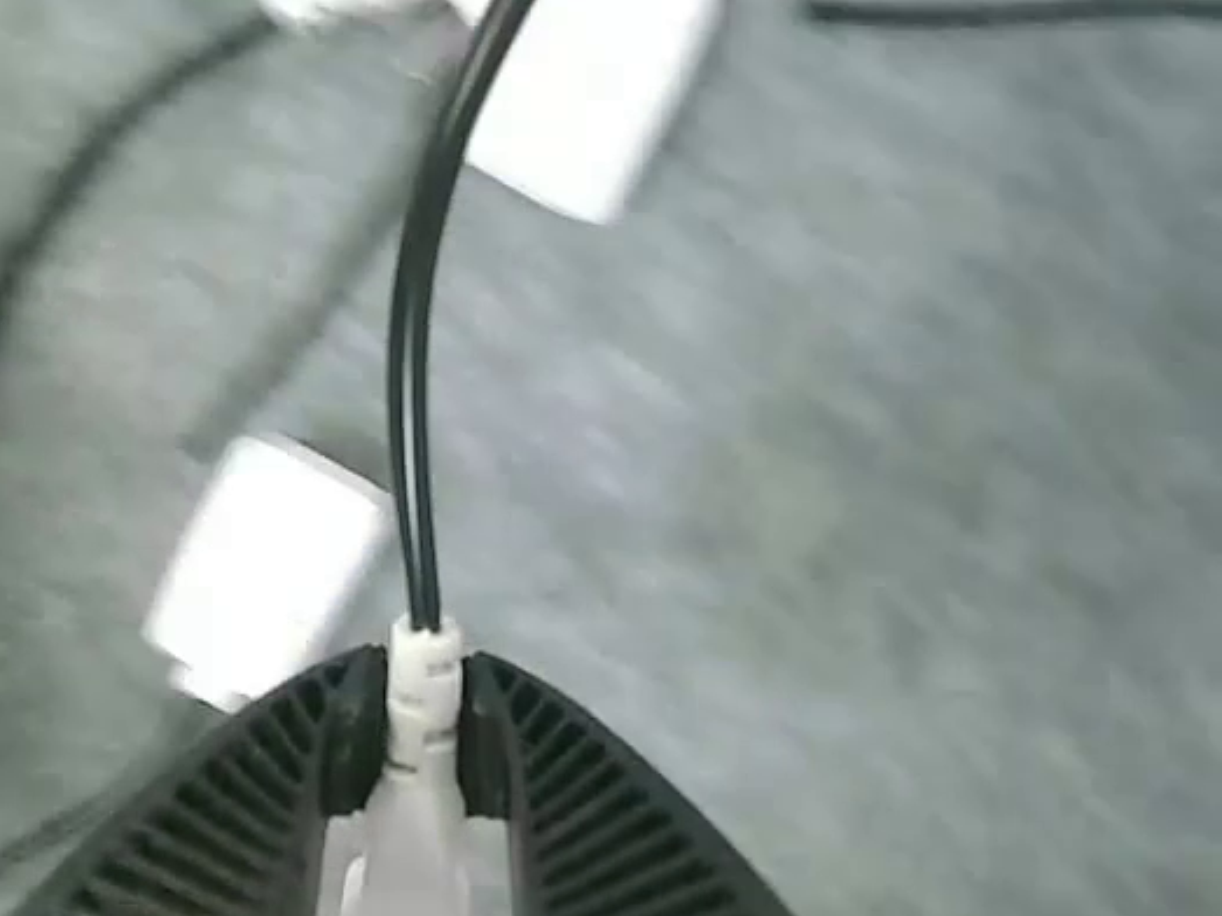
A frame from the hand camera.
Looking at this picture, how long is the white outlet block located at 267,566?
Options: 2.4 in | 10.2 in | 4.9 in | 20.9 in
2.4 in
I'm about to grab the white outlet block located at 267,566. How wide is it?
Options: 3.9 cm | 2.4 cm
3.9 cm
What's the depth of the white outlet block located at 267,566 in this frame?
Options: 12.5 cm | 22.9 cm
22.9 cm
